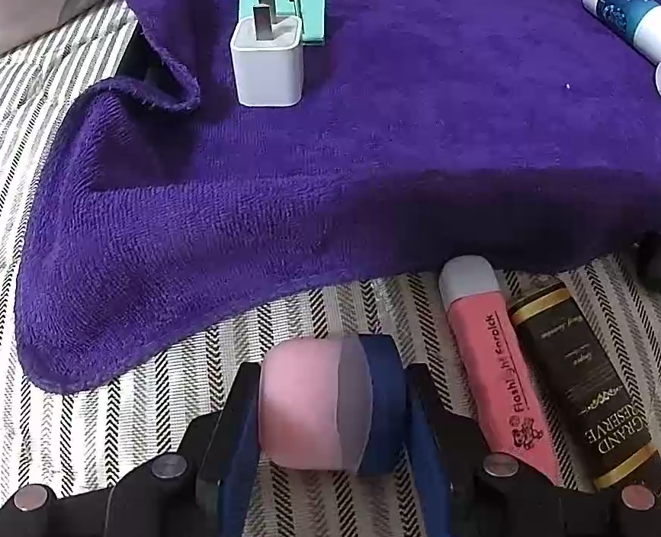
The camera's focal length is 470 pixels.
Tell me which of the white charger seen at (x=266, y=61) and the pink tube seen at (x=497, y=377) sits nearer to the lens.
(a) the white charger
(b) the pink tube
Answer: b
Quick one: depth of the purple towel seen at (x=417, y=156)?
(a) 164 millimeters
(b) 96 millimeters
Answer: a
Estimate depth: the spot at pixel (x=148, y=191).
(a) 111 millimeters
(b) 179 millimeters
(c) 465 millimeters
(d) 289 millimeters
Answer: a
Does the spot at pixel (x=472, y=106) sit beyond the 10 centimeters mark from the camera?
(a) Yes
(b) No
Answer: a
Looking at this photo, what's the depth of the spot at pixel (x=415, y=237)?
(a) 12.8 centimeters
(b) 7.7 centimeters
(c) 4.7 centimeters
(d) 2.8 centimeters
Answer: a
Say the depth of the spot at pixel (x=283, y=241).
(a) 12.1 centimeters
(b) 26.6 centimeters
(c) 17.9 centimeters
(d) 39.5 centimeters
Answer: a
